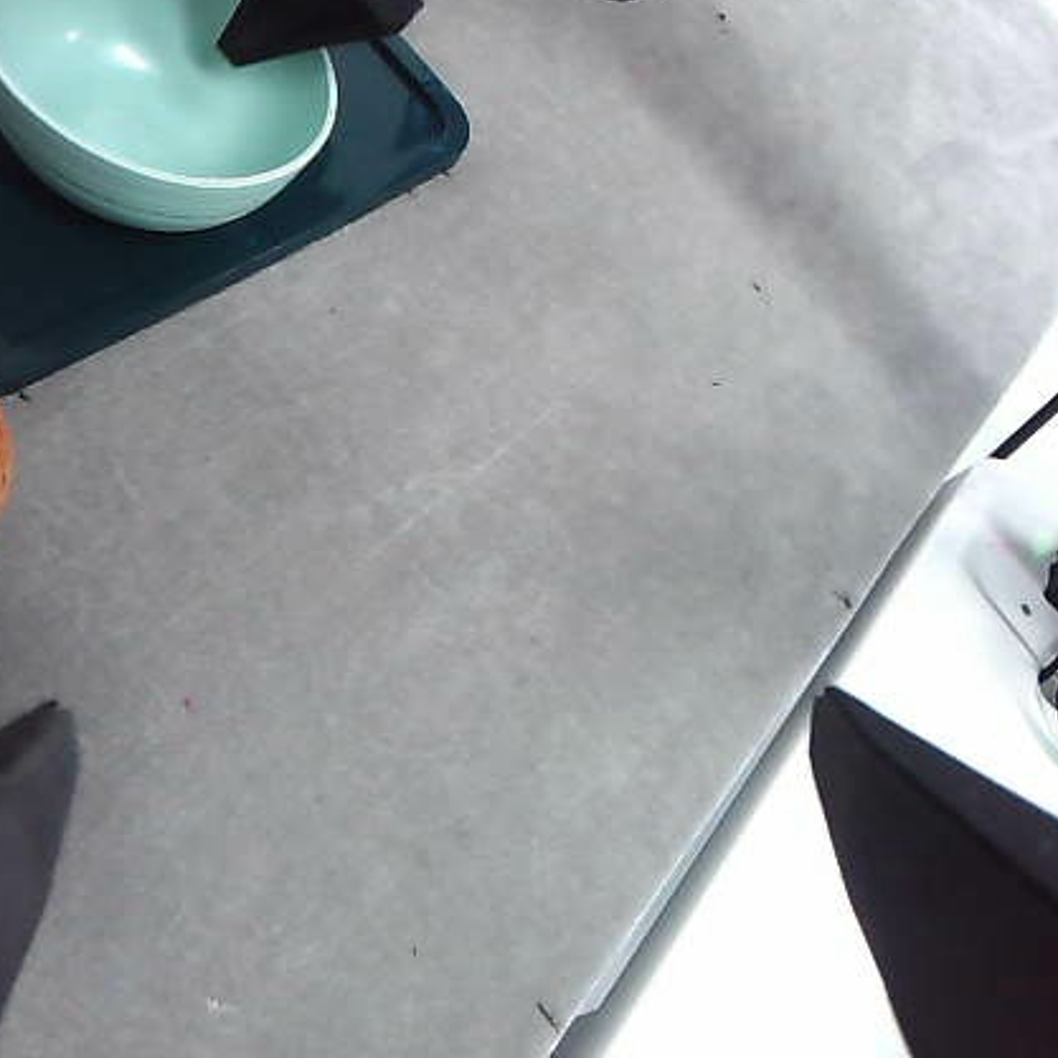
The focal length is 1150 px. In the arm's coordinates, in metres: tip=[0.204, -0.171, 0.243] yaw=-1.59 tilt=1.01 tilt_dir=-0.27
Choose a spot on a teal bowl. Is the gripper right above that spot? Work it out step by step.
Teal bowl: pixel (100, 6)
Spot straight below the gripper: (131, 1039)
Gap right in the image ≈ -0.067 m
Gap up in the image ≈ 0.327 m
Image right, in the arm's axes = (cos(yaw), sin(yaw)) = (cos(-1.59), sin(-1.59)) = (-0.019, -1.000)
Image up, in the arm's axes = (-sin(yaw), cos(yaw)) = (1.000, -0.019)
Move = gap right × image right + gap up × image up = -0.067 × (-0.019, -1.000) + 0.327 × (1.000, -0.019) = (0.328, 0.061) m
Target = tip + move = (0.204, -0.171) + (0.328, 0.061) = (0.532, -0.110) m
Length of the move = √(0.328² + 0.061²) = 0.334 m
Lined up (within 0.02 m)? 0.334 ≥ 0.02, so no
